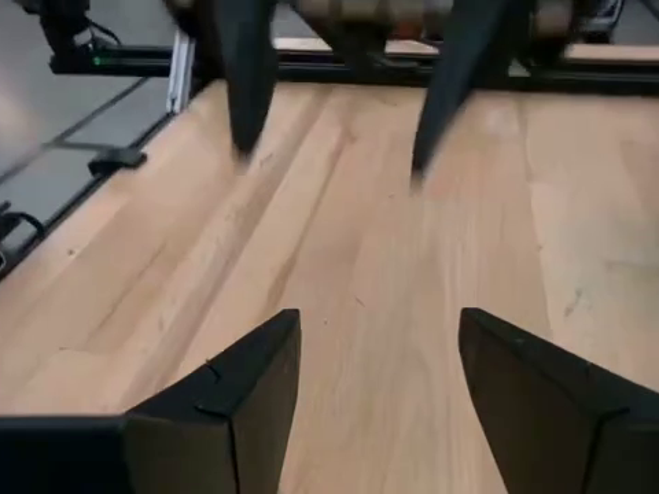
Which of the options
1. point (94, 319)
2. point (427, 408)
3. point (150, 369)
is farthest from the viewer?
point (94, 319)

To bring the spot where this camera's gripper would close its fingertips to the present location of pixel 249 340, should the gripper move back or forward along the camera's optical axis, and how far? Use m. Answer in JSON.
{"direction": "back", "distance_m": 0.024}

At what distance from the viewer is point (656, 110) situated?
0.508 meters

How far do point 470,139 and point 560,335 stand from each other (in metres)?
0.265

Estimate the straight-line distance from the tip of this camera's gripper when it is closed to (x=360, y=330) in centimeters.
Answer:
19.7

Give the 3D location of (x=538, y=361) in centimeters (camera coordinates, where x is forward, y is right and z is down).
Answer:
(7.5, 3.6, 1.9)

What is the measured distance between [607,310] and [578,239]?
7.4 centimetres

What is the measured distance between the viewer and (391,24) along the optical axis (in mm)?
194

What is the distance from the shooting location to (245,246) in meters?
0.375

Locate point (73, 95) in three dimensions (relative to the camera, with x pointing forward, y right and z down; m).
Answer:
(2.818, -1.619, -0.959)

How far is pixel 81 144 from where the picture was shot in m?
2.312

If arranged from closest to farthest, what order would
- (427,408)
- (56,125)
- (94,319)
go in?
(427,408), (94,319), (56,125)

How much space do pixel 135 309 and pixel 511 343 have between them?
12.01 inches

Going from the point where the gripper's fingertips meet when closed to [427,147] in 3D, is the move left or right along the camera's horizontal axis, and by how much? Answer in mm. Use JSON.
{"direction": "right", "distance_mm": 22}

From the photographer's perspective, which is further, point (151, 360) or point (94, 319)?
point (94, 319)

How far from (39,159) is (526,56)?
2.573 metres

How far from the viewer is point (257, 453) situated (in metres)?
0.070

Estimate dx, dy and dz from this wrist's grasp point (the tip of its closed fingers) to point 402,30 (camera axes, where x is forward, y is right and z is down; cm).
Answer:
(9.1, 2.1, -11.7)

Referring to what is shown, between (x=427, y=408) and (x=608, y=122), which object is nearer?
(x=427, y=408)

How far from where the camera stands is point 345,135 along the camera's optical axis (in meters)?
0.508

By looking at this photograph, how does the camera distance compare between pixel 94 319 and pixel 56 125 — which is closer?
pixel 94 319

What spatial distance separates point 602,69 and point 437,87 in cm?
53.8

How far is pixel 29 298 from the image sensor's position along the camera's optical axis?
1.126 ft

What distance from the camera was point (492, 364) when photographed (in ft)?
0.285

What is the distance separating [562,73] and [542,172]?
0.214 metres

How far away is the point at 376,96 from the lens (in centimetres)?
57.9

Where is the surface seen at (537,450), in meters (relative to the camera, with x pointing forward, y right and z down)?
(0.072, 0.034, 0.034)
